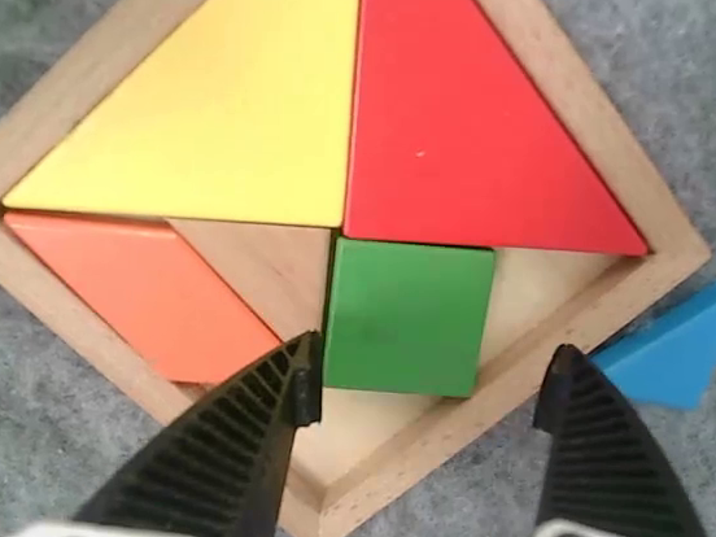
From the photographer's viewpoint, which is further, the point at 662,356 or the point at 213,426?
the point at 662,356

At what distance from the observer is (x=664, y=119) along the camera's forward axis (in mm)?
136

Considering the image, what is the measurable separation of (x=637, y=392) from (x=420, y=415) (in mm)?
52

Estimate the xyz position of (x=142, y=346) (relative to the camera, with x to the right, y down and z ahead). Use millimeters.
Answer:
(-48, 17, 132)

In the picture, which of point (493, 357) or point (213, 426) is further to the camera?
point (493, 357)

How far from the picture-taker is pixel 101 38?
11.1 centimetres

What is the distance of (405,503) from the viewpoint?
0.163 metres

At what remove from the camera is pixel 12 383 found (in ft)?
0.468

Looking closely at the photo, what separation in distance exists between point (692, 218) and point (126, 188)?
0.427 feet

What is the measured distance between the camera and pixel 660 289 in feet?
0.454

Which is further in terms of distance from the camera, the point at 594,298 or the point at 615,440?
the point at 594,298

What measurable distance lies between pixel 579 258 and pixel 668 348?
0.096 ft

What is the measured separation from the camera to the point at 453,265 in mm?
131

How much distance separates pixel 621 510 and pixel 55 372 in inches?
4.93

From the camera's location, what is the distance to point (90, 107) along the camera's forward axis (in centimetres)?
11.5

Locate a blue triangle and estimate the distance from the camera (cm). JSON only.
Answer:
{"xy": [675, 345], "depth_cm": 14.1}

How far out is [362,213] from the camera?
0.125 meters

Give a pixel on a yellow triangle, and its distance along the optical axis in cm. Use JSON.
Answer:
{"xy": [228, 105], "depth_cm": 11.6}

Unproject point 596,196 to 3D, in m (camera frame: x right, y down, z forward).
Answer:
(0.052, -0.016, 0.129)
